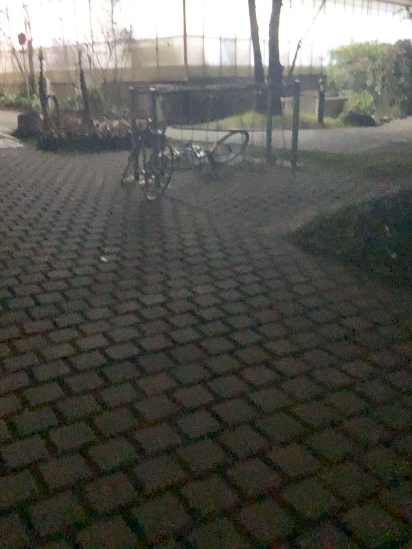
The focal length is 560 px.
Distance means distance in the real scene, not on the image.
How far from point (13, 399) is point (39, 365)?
33 cm

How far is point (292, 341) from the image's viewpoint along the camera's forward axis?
326 cm

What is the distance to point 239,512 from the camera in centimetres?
196

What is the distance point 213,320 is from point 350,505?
1655 mm

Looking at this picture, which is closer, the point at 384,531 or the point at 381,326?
the point at 384,531

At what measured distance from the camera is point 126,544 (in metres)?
1.81

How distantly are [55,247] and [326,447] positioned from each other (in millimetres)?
3204

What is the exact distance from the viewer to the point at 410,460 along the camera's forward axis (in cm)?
225

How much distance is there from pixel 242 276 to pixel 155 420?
6.38 feet

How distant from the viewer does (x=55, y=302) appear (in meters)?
3.74

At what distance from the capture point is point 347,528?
1898 millimetres

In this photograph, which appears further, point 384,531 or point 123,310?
point 123,310

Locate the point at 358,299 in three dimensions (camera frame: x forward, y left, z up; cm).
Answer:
(384, -103, -17)

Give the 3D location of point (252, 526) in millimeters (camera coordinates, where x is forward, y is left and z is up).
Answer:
(1899, -158, -850)

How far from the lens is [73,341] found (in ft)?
10.5

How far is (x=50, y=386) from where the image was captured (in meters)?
2.73

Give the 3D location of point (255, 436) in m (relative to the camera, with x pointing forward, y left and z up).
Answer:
(2.38, -0.21, -0.69)

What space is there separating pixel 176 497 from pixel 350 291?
2340 millimetres

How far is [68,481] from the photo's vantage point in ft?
6.86

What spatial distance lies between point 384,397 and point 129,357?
51.8 inches
